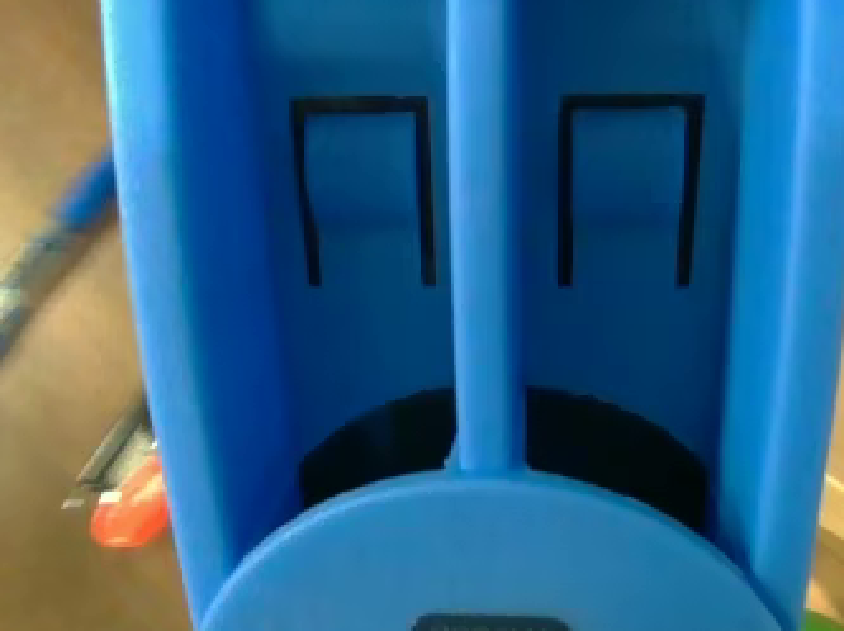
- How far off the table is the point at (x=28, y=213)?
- 0.0 inches.
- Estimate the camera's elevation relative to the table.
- 11.6 inches.
